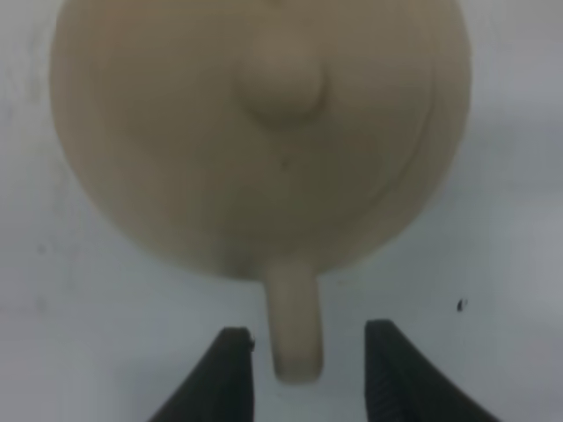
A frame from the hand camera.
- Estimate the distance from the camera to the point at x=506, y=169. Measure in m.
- 0.185 m
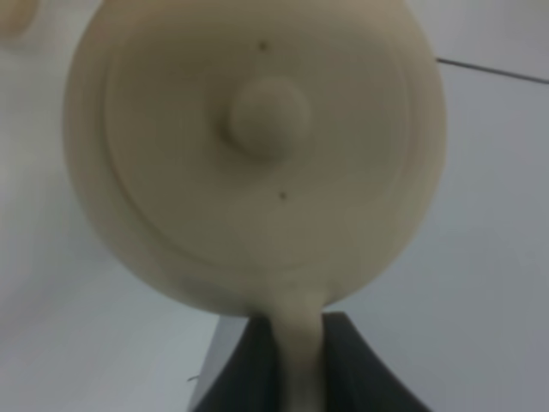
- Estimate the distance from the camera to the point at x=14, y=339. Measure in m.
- 0.214 m
